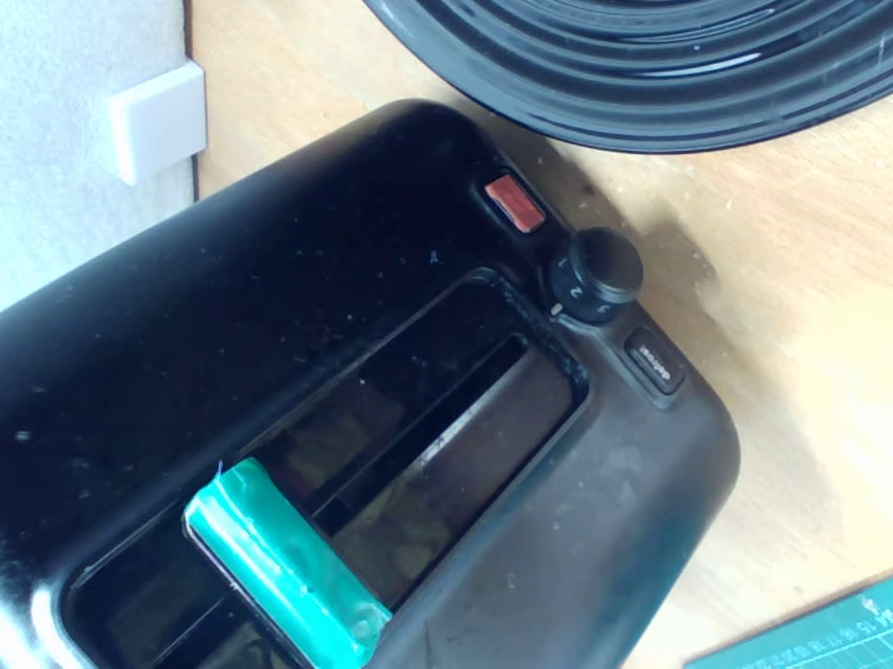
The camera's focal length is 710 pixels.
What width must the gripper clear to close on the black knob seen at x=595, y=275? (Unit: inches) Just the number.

1.3

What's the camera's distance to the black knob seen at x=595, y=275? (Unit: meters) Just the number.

0.266

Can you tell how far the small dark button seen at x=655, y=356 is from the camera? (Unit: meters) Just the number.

0.288

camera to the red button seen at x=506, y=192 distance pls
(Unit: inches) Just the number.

11.3

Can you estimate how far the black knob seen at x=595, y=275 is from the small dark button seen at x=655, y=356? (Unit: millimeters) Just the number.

47

